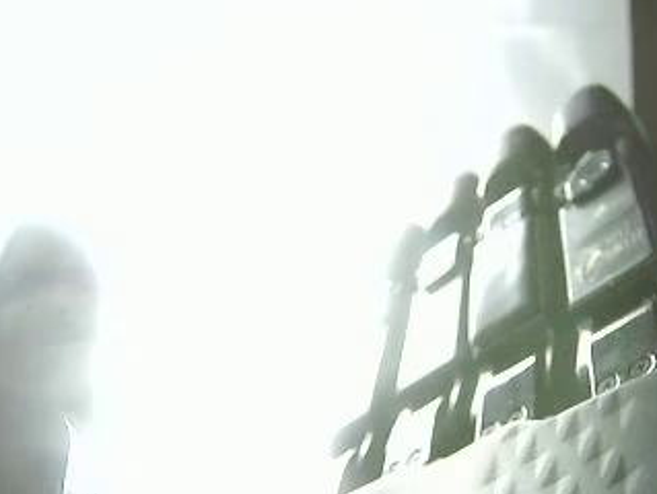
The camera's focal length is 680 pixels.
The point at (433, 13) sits 31.7 cm from the camera.
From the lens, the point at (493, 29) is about 30.1 cm away.
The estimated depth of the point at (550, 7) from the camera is 28.0 cm.
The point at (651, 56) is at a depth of 28.3 cm.
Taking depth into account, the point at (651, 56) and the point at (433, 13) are 9.6 cm apart.
